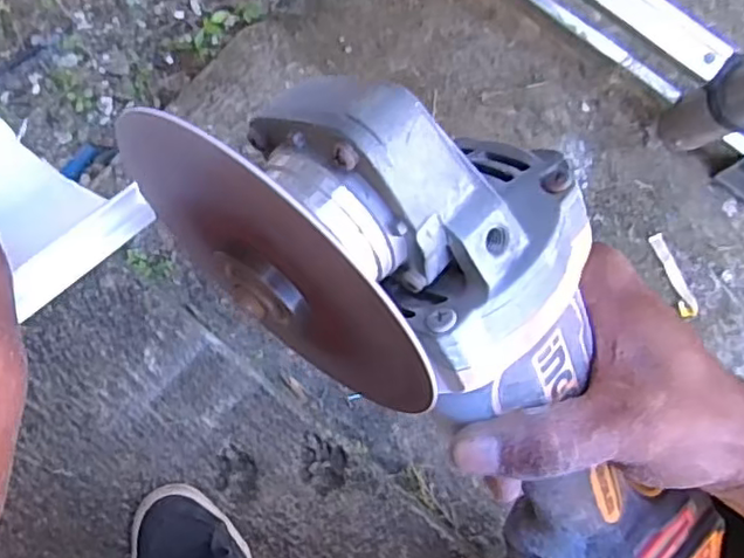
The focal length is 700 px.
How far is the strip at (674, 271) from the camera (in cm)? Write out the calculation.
Endpoints: (651, 234), (694, 318)
Physical size: about 12.4 cm
Size in the image = sqrt((694 - 651)^2 + (318 - 234)^2) = 94 px
Distance from the camera = focal length * physical size / size in the image = 700 * 12.4 / 94 = 92.3 cm
